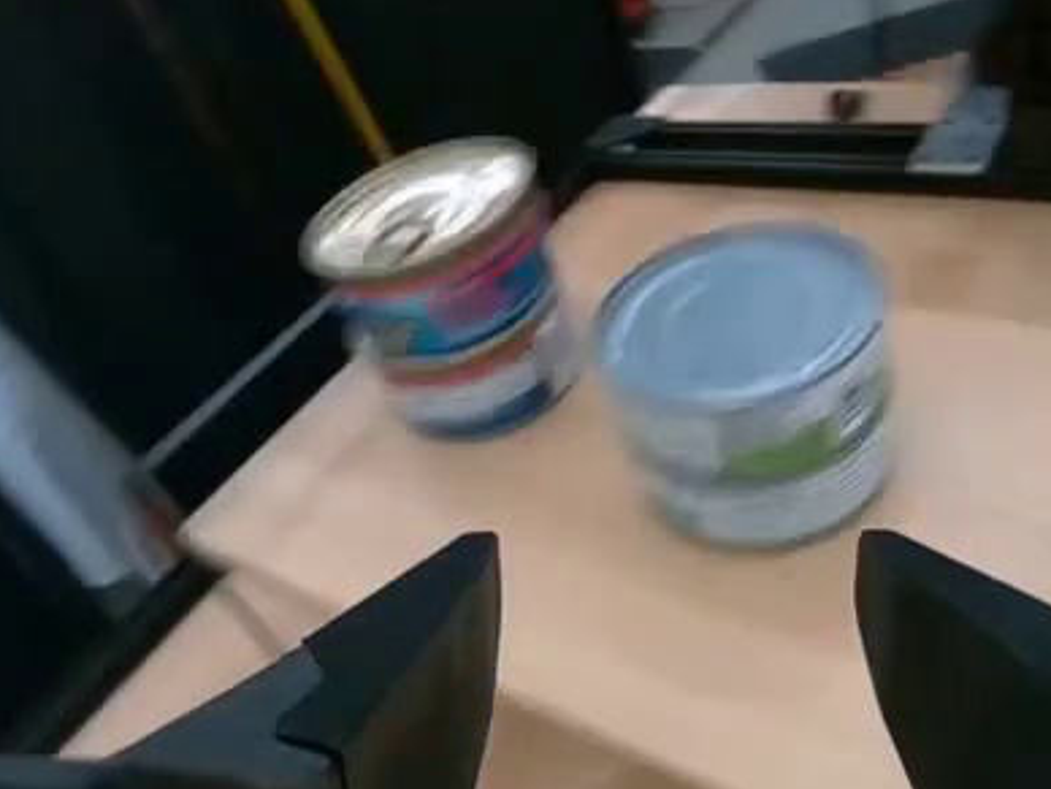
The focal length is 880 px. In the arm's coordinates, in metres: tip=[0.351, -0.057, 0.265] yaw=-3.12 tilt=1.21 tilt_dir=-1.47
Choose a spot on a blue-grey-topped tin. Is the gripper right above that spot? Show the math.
Blue-grey-topped tin: pixel (738, 345)
Spot straight below the gripper: below the picture
Offset right in the picture ≈ 0.019 m
Offset up in the picture ≈ 0.132 m
Picture right, in the arm's axes = (cos(yaw), sin(yaw)) = (cos(-3.12), sin(-3.12)) = (-1.000, -0.022)
Picture up, in the arm's axes = (-sin(yaw), cos(yaw)) = (0.022, -1.000)
Move = offset right × picture right + offset up × picture up = 0.019 × (-1.000, -0.022) + 0.132 × (0.022, -1.000) = (-0.016, -0.132) m
Target = tip + move = (0.351, -0.057) + (-0.016, -0.132) = (0.335, -0.189) m
Distance to move = √((-0.016)² + (-0.132)²) = 0.133 m
Lined up (within 0.02 m)? 0.133 ≥ 0.02, so no
